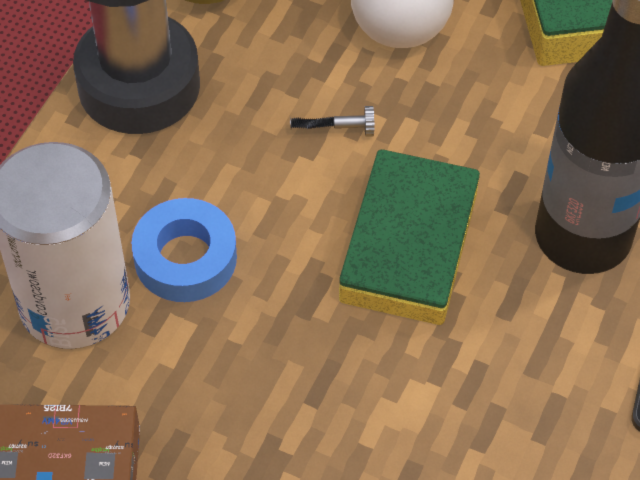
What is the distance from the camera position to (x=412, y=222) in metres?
0.999

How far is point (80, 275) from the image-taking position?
91.4cm

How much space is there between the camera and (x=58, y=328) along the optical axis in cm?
95.7

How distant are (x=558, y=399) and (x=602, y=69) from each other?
201 mm

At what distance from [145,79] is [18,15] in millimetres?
1037

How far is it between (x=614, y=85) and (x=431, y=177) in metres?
0.170

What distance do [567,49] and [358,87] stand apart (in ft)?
0.449

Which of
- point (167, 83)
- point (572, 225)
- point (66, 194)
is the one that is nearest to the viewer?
point (66, 194)

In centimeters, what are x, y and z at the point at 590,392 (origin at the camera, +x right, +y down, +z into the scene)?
(15.6, 8.8, 96.8)

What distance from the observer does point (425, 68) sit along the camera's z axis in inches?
43.11

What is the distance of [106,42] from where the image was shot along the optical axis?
1.016 metres

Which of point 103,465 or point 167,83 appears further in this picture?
point 167,83

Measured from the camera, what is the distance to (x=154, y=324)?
991 mm

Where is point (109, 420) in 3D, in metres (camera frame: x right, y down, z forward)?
(-0.116, 0.099, 0.923)

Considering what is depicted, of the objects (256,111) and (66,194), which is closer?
(66,194)

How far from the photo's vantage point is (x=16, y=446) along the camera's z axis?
0.915 metres

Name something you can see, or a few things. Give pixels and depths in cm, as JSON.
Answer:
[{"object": "sponge", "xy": [409, 237], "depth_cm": 99.3}]

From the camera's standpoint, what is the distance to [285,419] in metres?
0.958
